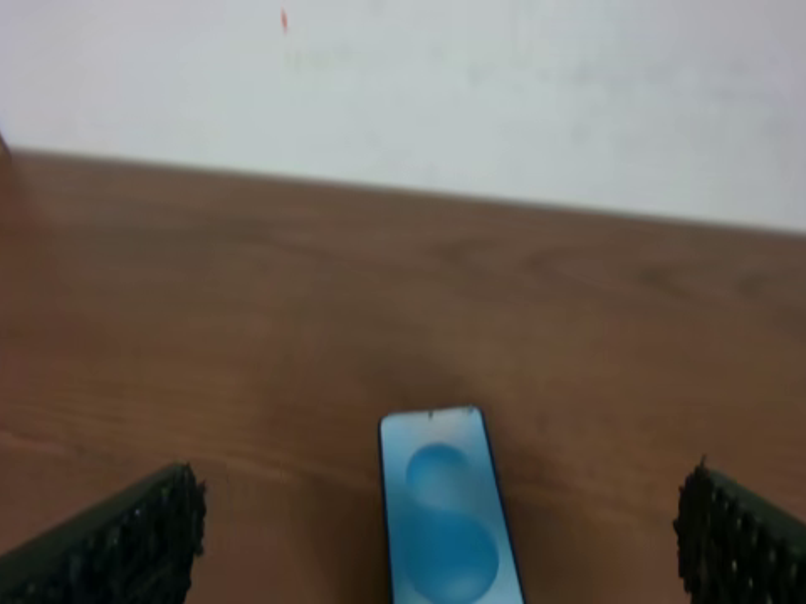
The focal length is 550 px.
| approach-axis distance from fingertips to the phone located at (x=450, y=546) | 15.5 centimetres. |
